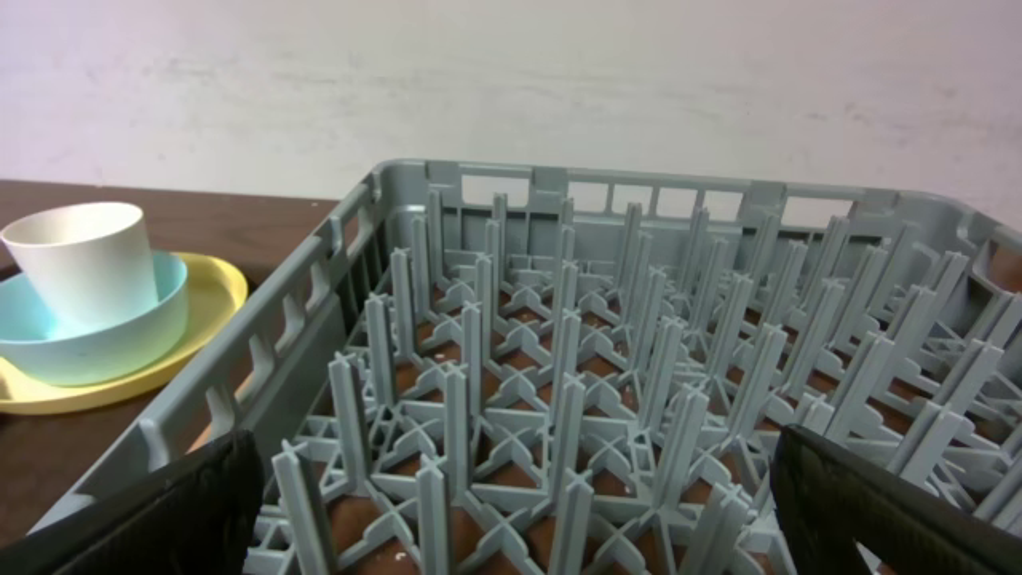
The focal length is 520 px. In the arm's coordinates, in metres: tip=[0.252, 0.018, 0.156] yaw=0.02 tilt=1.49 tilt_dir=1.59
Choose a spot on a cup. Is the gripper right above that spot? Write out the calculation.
Cup: at (75, 245)
Where the gripper would land: below the picture
Gap right in the picture ≈ -0.257 m
Gap up in the picture ≈ 0.212 m
Picture right, in the arm's axes = (cos(yaw), sin(yaw)) = (cos(0.02), sin(0.02)) = (1.000, 0.020)
Picture up, in the arm's axes = (-sin(yaw), cos(yaw)) = (-0.020, 1.000)
Move = gap right × picture right + gap up × picture up = -0.257 × (1.000, 0.020) + 0.212 × (-0.020, 1.000) = (-0.261, 0.207) m
Goal = tip + move = (0.252, 0.018) + (-0.261, 0.207) = (-0.009, 0.225) m
Length of the move = √((-0.261)² + 0.207²) = 0.333 m
Lined up (within 0.02 m)? 0.333 ≥ 0.02, so no
